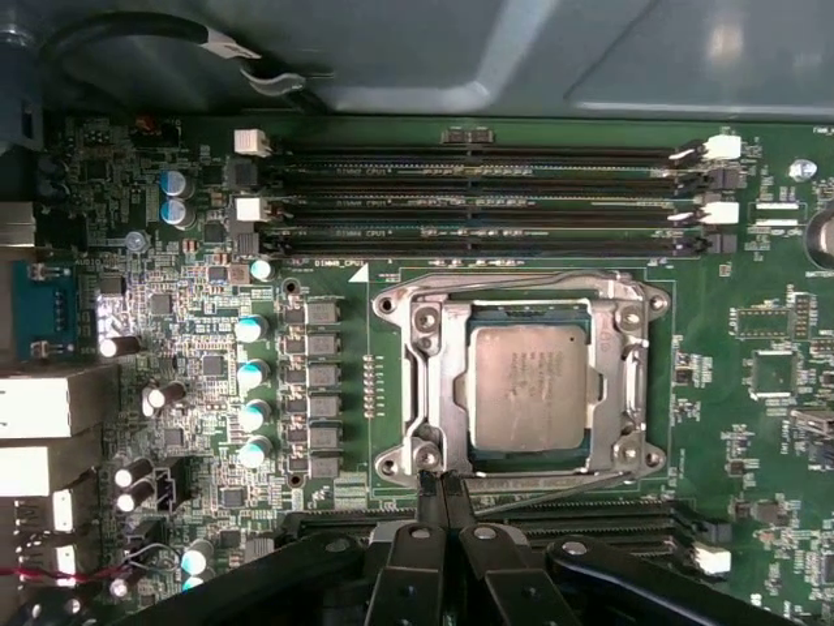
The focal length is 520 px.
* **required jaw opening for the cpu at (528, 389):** 42 mm
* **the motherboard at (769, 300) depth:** 186 mm
